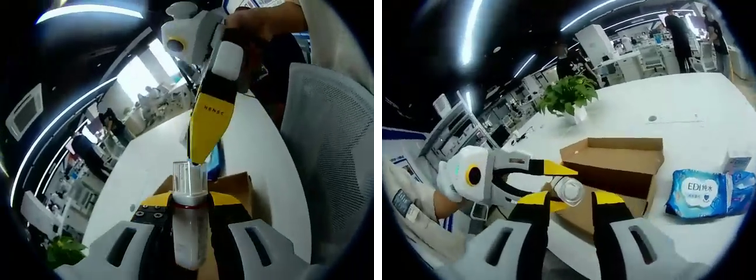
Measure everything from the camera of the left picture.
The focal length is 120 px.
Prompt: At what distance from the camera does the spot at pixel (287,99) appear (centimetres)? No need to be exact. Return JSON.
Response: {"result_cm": 25}

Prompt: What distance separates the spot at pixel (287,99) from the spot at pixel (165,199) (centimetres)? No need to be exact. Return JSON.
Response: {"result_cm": 37}

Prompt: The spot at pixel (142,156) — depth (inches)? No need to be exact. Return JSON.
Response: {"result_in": 29}

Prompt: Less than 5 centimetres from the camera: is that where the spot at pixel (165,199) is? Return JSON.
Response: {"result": false}

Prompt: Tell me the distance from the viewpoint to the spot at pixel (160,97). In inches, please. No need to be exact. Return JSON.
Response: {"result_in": 145}

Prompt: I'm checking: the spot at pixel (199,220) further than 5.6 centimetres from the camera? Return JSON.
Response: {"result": true}

